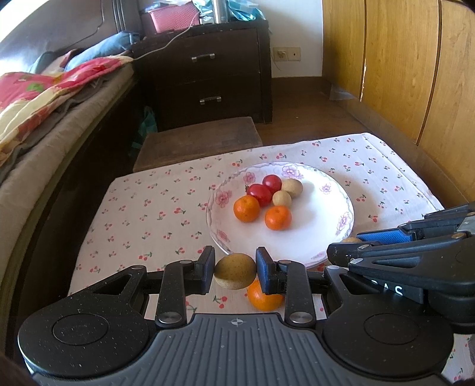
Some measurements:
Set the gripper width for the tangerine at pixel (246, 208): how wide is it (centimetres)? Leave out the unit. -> 3
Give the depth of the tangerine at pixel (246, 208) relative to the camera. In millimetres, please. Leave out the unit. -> 277
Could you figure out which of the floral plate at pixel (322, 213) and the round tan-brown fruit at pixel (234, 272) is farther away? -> floral plate
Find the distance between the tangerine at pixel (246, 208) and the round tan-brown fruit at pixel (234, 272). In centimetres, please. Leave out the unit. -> 15
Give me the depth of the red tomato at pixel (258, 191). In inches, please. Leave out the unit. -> 12
